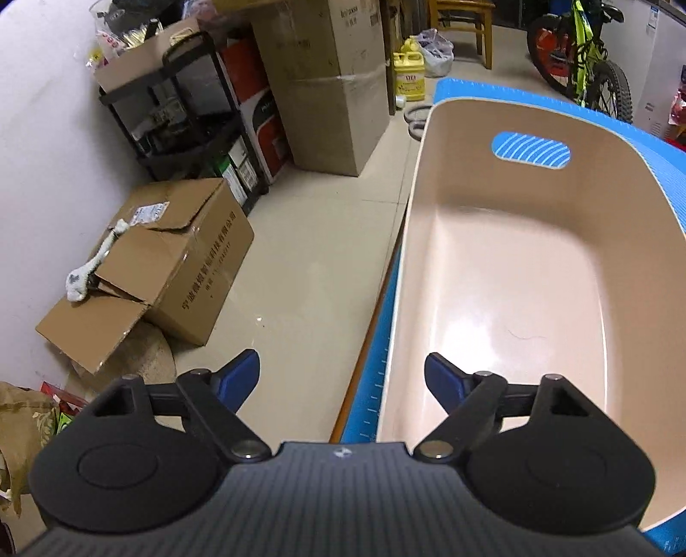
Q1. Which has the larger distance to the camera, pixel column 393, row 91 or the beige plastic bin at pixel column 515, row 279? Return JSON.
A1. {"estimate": "pixel column 393, row 91"}

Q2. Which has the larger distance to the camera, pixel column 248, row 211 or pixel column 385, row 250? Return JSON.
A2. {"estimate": "pixel column 248, row 211"}

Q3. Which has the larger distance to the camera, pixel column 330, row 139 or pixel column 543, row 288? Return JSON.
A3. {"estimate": "pixel column 330, row 139"}

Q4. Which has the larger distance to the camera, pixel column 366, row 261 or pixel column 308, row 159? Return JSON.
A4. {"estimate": "pixel column 308, row 159"}

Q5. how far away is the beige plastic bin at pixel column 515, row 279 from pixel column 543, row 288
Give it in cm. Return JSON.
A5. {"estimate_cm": 2.9}

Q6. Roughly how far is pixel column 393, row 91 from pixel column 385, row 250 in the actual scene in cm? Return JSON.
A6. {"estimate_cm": 74.5}

